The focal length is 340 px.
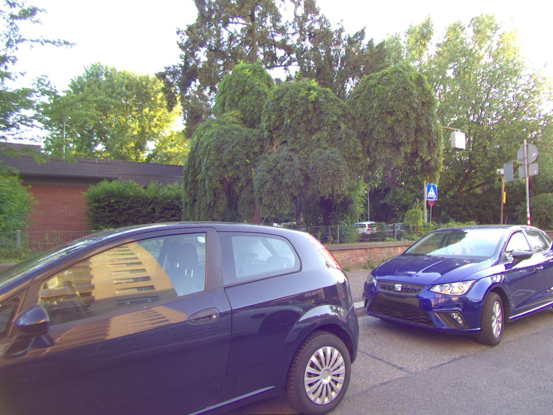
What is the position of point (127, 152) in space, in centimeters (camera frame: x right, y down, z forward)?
(-2154, -766, 4926)

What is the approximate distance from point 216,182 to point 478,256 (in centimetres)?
706

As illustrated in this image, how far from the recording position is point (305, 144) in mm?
9436

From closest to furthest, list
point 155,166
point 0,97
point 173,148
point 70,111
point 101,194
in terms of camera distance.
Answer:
point 0,97 < point 70,111 < point 101,194 < point 155,166 < point 173,148

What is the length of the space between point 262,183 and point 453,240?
16.0ft

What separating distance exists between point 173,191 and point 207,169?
5298 millimetres

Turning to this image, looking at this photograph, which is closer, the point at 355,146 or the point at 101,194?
the point at 355,146

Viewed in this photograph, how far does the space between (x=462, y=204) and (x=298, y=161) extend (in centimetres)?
2495

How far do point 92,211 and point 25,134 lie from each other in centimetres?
403

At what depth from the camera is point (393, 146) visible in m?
9.19

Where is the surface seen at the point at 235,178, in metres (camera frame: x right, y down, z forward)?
(-1.21, -0.81, 10.08)

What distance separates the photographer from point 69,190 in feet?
49.4

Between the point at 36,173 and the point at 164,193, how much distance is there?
18.3 feet

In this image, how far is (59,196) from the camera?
48.8ft

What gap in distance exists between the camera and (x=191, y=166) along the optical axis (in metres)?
10.7

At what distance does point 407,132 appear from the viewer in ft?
29.2

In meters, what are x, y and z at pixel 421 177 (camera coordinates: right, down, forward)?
(4.38, -0.86, 10.27)

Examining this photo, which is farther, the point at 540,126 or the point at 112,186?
the point at 540,126

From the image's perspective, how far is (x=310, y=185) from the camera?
9.08 metres

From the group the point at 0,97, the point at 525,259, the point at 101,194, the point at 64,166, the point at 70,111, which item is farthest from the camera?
the point at 64,166

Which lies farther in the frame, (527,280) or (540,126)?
(540,126)

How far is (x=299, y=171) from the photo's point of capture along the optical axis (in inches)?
363

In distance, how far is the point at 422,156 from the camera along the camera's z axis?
925cm
